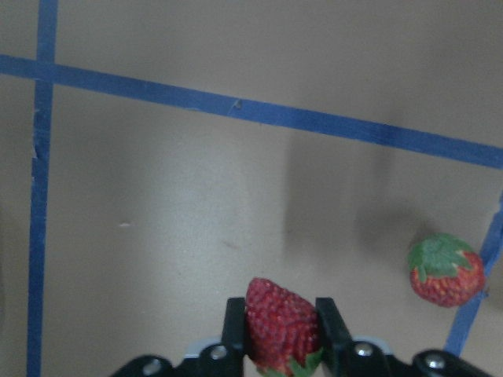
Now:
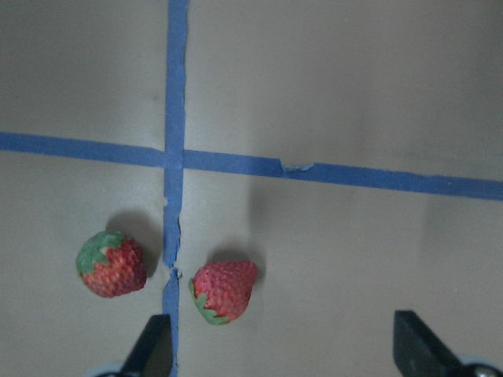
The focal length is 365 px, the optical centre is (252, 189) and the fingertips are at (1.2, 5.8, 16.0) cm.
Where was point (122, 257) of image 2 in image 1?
[476, 264]
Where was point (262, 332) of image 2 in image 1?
out of view
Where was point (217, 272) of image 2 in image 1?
out of view
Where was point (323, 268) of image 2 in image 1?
out of view
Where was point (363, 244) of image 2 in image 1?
out of view
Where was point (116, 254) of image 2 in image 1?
[472, 260]
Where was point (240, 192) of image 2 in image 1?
out of view
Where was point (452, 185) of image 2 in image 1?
out of view
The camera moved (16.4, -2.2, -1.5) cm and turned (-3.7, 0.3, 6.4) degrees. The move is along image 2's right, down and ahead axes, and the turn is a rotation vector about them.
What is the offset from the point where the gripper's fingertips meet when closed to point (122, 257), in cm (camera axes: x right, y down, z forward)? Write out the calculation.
Same point in image 1: (476, 264)
Lens distortion: small
With the camera's turn undone = (476, 264) rotated by (3.7, -0.3, -6.4) degrees = (477, 215)
Parallax in x = 477 - 122 = 355 px
Pixels from centre = 477 - 252 = 225 px
Depth = (focal length × move right - pixels from centre × move ahead) / parallax = (365 × 16.4 - 225 × (-1.5)) / 355 = (5986 - (-337.5)) / 355 = 6323.5 / 355 = 17.8 cm
Right of the camera = (x - centre x) × depth / focal length = (122 - 252) × 17.8 / 365 = -6.3 cm
Down from the camera = (y - centre y) × depth / focal length = (257 - 189) × 17.8 / 365 = 3.3 cm
Offset = (right, down, depth) - fingertips = (-6.3, 3.3, 17.8) - (1.2, 5.8, 16.0) = (-7.5, -2.5, 1.8) cm
Between the fingers? no
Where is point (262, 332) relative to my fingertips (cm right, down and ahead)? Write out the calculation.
Same point in image 1: out of view, so can't triangulate
Depth by eye ≈ 21.4 cm
Right of the camera = (x - centre x) × depth / focal length = (262 - 252) × 21.4 / 365 = 0.6 cm
Down from the camera = (y - centre y) × depth / focal length = (332 - 189) × 21.4 / 365 = 8.4 cm
Offset = (right, down, depth) - fingertips = (0.6, 8.4, 21.4) - (1.2, 5.8, 16.0) = (-0.6, 2.6, 5.4) cm
Between the fingers? no
